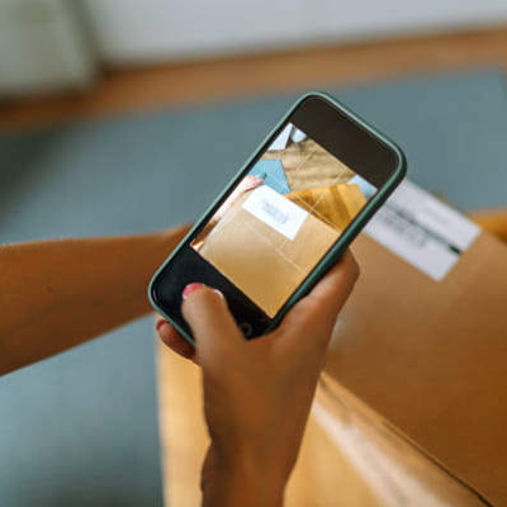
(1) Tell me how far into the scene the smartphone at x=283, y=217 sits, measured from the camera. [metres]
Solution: 0.458 metres.
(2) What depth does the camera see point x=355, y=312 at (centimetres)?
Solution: 49.7 centimetres.
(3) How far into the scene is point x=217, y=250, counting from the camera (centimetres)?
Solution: 46.9 centimetres.
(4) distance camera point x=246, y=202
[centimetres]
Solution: 46.8 centimetres.
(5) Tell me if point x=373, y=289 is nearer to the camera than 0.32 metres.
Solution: No.
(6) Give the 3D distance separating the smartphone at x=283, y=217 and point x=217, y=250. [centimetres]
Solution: 4.2 centimetres.
